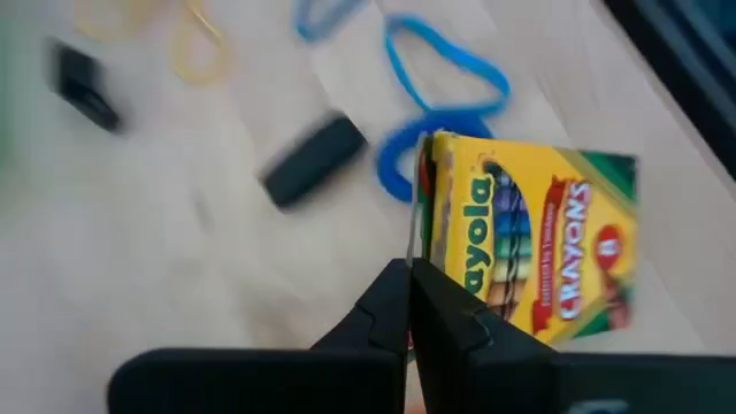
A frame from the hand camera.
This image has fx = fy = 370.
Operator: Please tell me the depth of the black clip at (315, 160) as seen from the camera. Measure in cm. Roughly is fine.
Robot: 19 cm
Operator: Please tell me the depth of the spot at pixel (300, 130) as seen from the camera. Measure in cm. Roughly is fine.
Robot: 20 cm
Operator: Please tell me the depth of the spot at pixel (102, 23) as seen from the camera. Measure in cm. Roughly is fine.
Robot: 24 cm
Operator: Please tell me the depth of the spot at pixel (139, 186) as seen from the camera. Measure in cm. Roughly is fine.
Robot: 22 cm
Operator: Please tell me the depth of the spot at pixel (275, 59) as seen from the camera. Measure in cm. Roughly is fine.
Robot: 21 cm
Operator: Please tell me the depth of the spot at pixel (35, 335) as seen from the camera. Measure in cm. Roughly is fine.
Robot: 22 cm
